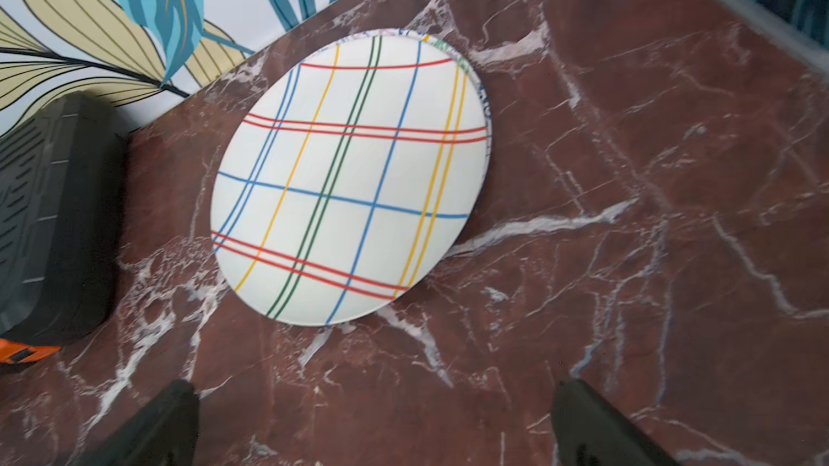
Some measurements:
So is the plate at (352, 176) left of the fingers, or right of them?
Left, no doubt.

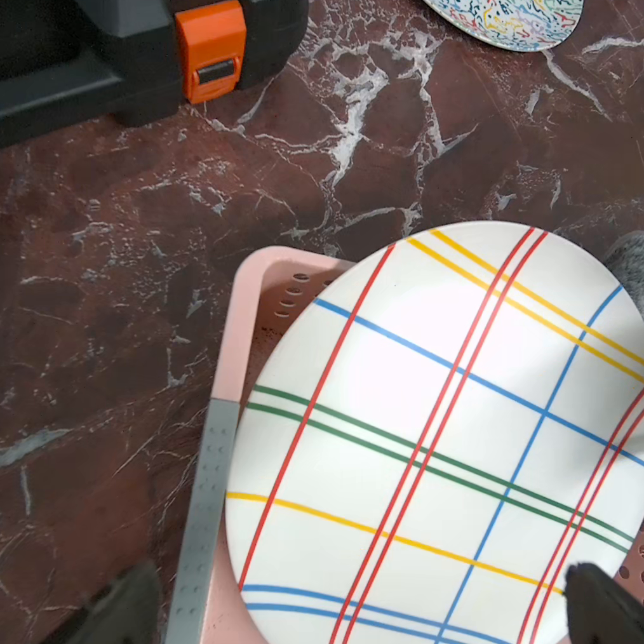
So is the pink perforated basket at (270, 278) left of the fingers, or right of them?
Left, no doubt.

